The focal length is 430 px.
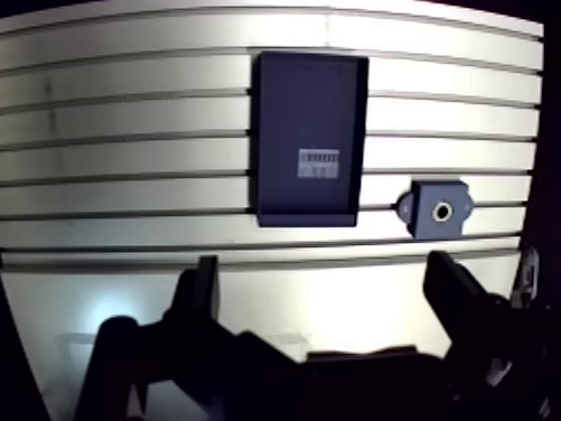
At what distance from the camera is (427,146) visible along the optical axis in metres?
0.541

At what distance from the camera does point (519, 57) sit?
0.510 m

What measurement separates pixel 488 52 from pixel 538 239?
1569 millimetres

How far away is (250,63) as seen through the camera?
0.482 meters

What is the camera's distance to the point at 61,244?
1.748 feet

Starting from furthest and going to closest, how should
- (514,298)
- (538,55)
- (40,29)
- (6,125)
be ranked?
(514,298), (538,55), (6,125), (40,29)

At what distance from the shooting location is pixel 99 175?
1.676 ft

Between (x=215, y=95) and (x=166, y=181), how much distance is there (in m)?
0.123

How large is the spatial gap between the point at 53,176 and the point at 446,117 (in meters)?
0.520

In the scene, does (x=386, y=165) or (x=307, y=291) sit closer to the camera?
(x=386, y=165)

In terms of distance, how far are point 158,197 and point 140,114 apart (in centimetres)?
10.7

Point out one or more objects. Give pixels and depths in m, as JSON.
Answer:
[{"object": "counter", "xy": [112, 146], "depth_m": 0.497}, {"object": "dark tray", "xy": [308, 134], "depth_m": 0.514}, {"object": "housing", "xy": [438, 209], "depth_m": 0.558}]

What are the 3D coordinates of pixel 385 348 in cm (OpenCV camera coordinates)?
(16.8, 21.7, 64.1)

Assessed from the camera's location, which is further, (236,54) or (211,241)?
(211,241)

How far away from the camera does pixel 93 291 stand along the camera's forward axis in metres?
0.548

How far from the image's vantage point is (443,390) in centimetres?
8.2

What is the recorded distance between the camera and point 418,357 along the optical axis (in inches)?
4.17

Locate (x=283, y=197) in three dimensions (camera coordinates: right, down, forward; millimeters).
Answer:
(4, -16, 537)
